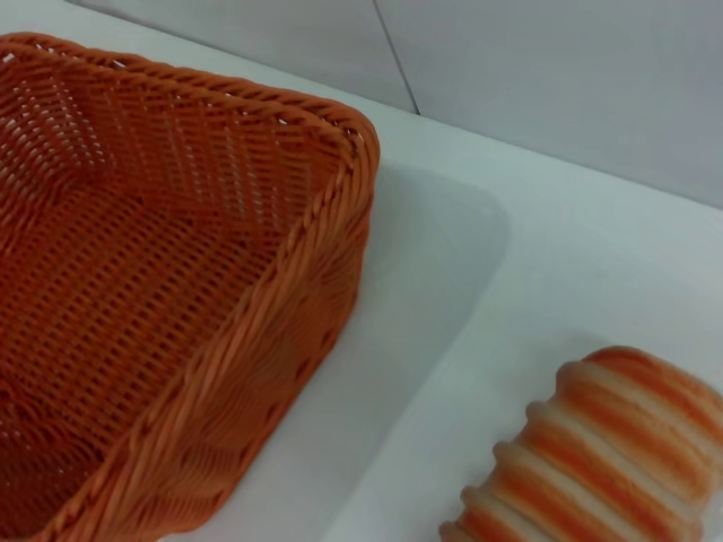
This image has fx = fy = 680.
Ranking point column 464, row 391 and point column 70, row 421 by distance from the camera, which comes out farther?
Of point column 464, row 391 and point column 70, row 421, the one sitting further away is point column 70, row 421.
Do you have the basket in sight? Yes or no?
yes
